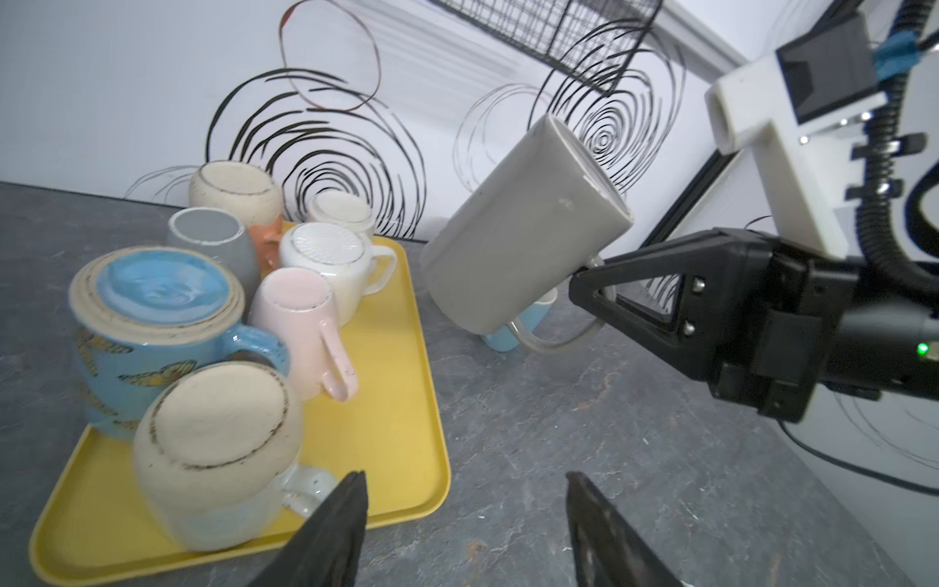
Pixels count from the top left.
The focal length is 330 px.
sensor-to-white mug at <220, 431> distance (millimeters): 192
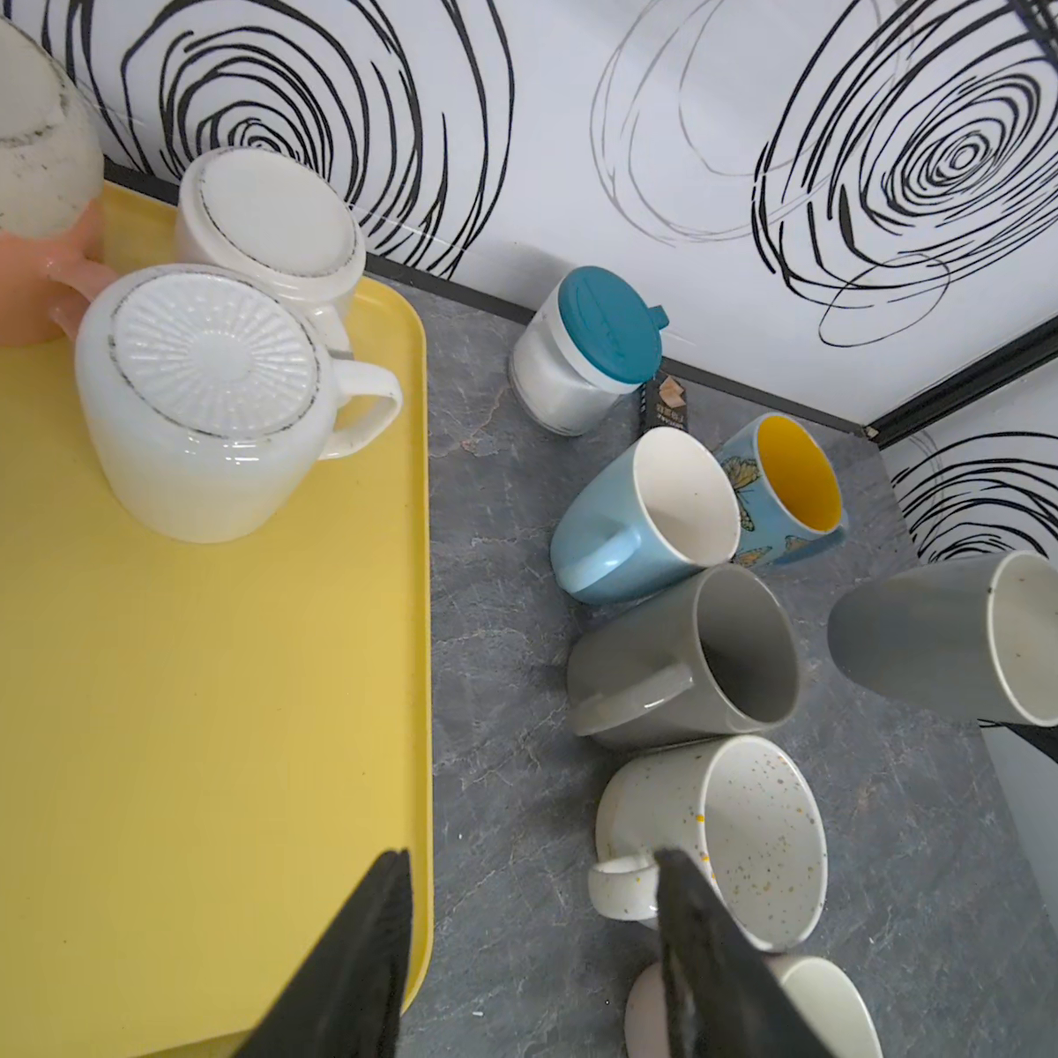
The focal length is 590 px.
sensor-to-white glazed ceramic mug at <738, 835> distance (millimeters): 341
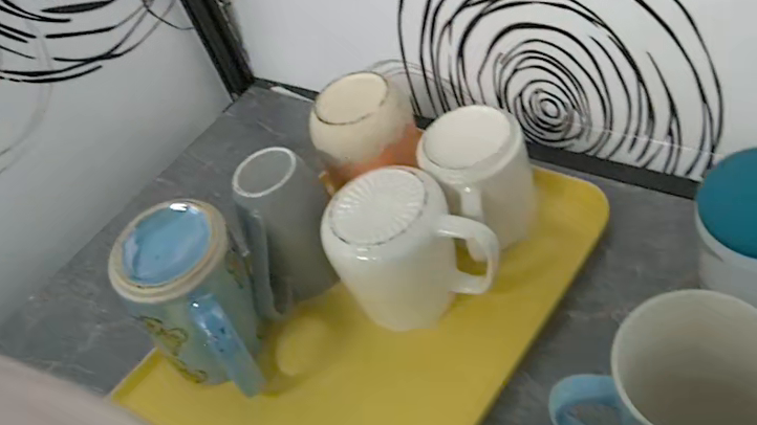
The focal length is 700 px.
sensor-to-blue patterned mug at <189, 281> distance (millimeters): 469
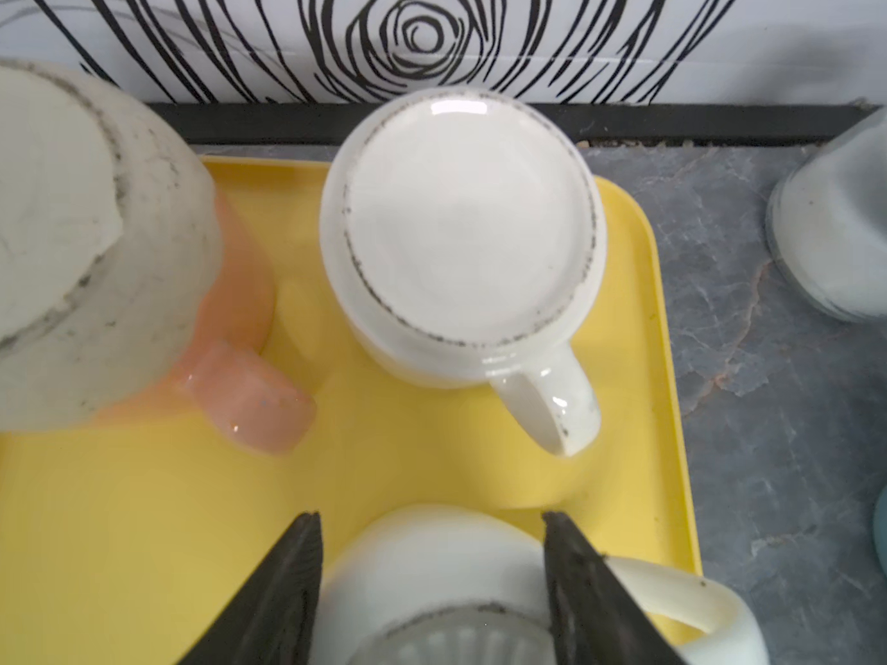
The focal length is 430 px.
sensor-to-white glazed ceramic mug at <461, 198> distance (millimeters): 117
